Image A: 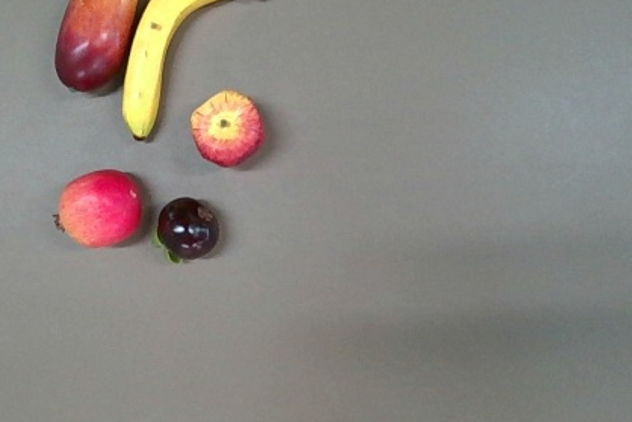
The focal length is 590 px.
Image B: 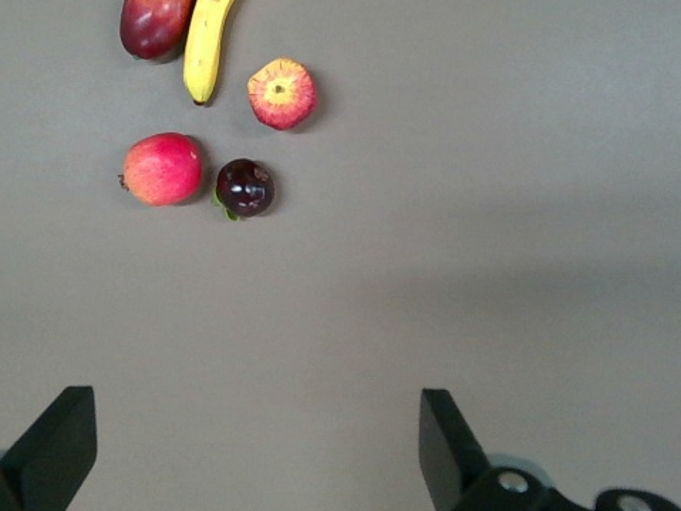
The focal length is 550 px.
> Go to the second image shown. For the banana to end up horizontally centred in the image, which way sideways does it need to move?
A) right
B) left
A
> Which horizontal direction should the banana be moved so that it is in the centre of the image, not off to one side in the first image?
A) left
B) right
B
